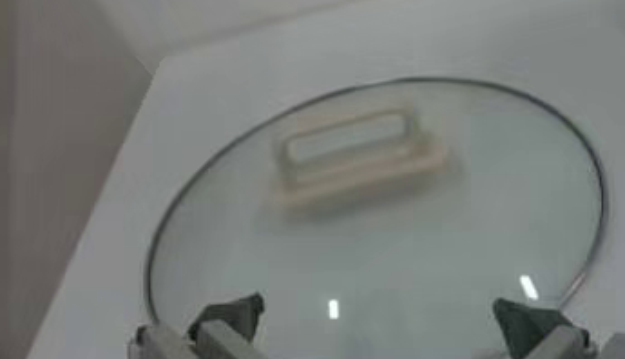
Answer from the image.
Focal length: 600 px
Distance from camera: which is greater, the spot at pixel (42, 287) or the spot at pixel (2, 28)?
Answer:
the spot at pixel (42, 287)
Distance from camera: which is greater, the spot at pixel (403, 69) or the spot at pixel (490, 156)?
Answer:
the spot at pixel (403, 69)
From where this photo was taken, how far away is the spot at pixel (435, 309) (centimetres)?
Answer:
approximately 29.8 cm
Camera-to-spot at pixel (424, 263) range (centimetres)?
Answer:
approximately 32.1 cm
